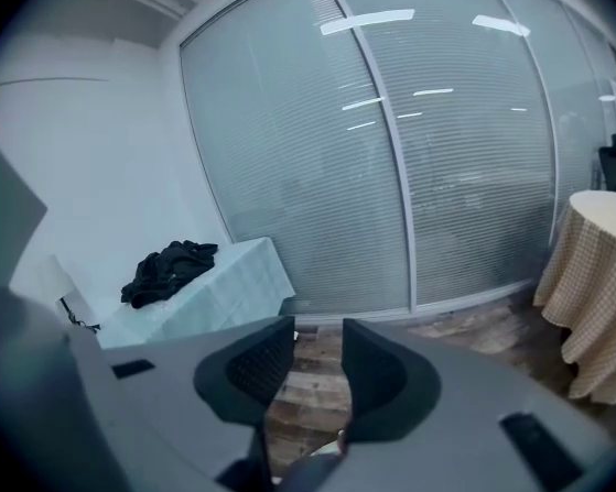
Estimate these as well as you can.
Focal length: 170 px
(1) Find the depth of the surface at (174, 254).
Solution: 65.7 cm
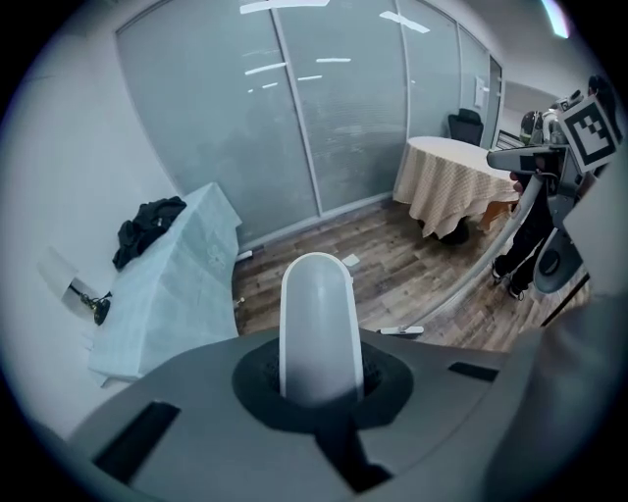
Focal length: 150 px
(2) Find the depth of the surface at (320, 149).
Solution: 107.9 cm
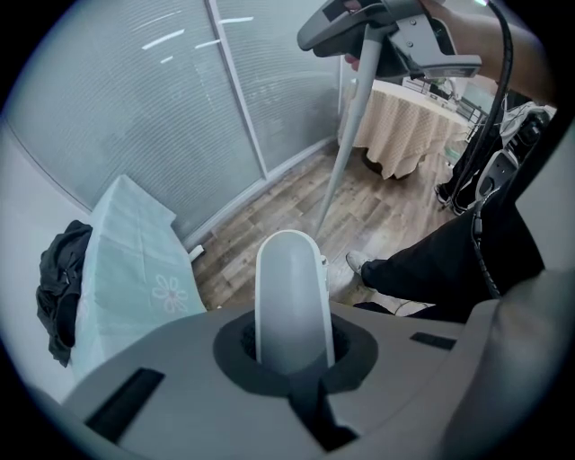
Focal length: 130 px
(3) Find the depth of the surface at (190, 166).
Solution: 67.8 cm
